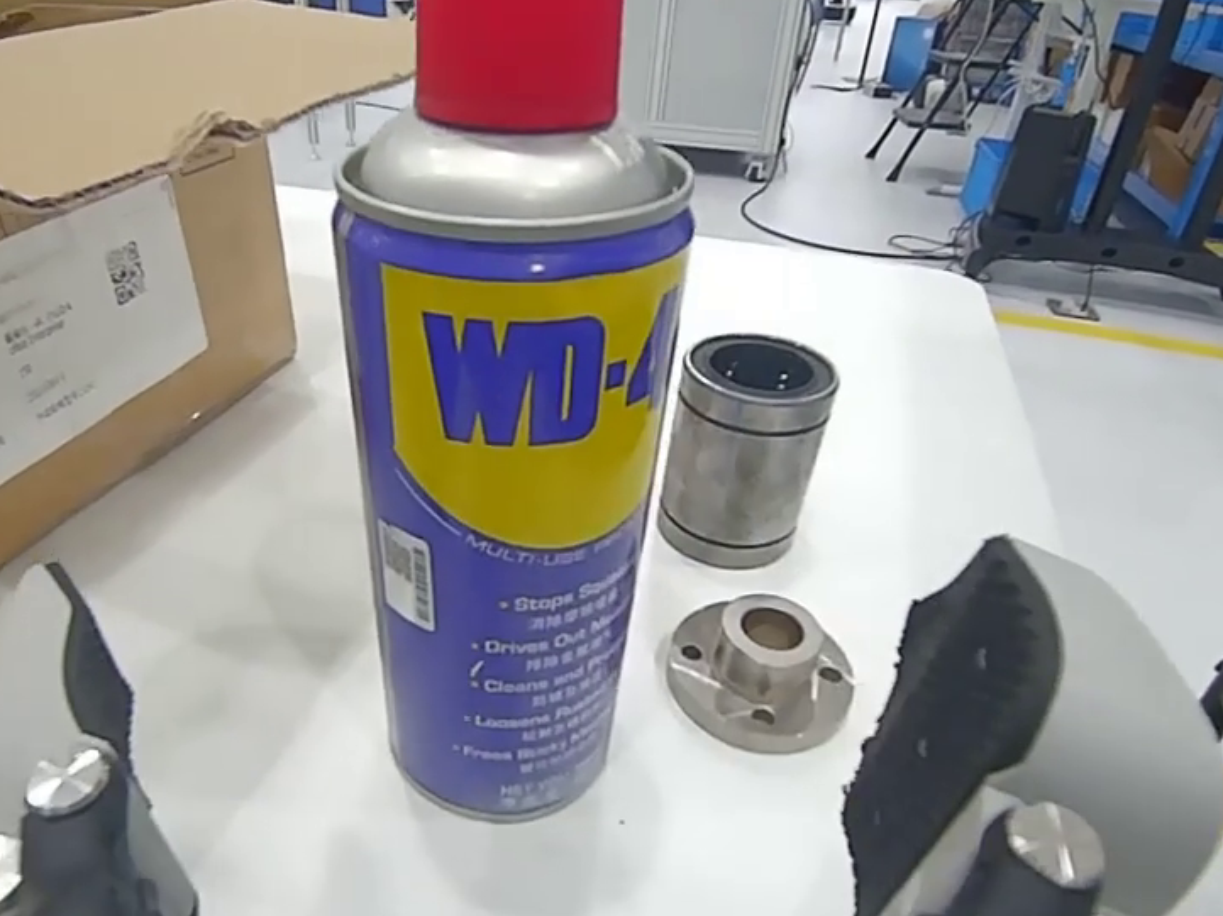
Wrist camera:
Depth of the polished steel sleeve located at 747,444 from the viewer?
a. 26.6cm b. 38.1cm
a

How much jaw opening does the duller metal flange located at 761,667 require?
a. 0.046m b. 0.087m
a

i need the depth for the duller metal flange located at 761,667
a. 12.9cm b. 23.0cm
b

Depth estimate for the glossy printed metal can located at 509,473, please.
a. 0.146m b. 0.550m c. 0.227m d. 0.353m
a

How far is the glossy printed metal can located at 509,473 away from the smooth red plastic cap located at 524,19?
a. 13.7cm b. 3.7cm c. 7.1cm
c

